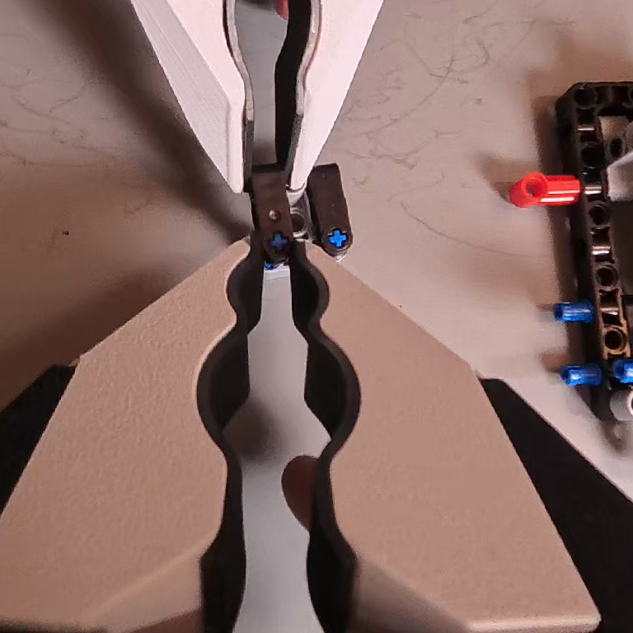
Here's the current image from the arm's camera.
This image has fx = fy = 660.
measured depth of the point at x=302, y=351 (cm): 16.9
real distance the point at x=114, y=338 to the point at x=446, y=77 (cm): 12.9
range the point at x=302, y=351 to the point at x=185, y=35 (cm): 7.9
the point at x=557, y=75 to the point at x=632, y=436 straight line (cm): 10.1
